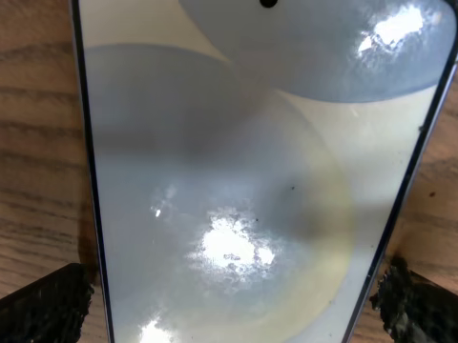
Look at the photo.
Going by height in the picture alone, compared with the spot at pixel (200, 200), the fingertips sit lower.
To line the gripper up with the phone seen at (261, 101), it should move 0.2 in right and 2.2 in up.
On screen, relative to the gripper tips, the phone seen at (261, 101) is higher.
